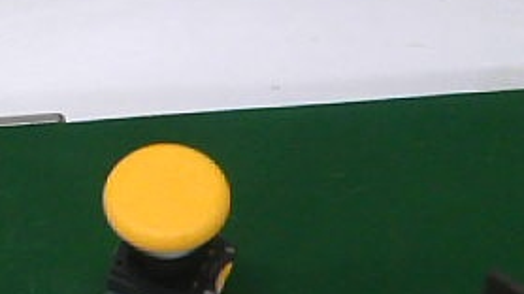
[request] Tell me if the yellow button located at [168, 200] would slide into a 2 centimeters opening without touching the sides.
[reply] no
